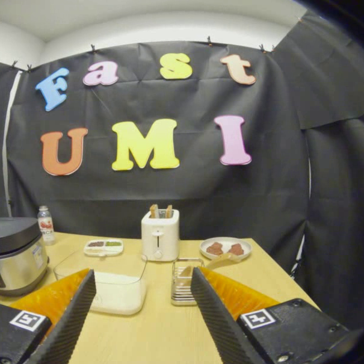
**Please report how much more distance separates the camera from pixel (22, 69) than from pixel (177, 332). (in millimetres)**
466 mm

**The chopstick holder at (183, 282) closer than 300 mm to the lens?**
no

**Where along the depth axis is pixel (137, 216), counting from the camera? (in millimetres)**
938 mm

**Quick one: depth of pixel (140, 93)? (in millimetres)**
993 mm

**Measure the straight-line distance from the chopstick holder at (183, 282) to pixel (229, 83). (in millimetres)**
1151 mm

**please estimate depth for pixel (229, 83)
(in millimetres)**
1003 mm

